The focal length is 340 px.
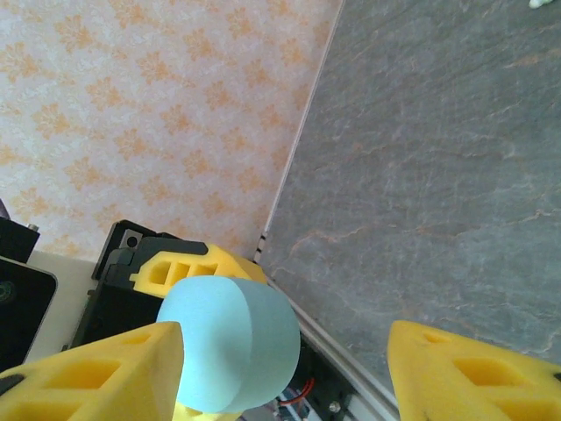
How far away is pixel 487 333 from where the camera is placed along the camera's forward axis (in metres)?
0.329

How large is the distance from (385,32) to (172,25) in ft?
1.204

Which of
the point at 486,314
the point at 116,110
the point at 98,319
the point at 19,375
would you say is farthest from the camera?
the point at 116,110

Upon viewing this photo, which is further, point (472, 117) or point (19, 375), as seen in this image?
point (472, 117)

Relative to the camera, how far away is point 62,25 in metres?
0.529

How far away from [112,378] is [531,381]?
0.252ft

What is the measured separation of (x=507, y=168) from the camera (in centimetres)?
34.8

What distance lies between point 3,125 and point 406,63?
0.615 metres

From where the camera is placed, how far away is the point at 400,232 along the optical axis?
1.440 feet

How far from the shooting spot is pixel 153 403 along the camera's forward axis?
0.075m

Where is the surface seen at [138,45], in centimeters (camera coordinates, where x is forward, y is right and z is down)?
(58.5, -25.0, -28.0)

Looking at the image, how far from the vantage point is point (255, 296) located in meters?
0.113

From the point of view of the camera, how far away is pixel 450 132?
40.9 centimetres

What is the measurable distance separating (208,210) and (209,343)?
63.1 centimetres

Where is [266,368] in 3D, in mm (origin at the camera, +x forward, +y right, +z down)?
(105, -5, 50)

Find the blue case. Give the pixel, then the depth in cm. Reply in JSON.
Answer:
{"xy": [228, 338], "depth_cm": 10.7}

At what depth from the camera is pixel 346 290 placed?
1.616 ft

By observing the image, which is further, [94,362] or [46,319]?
[46,319]
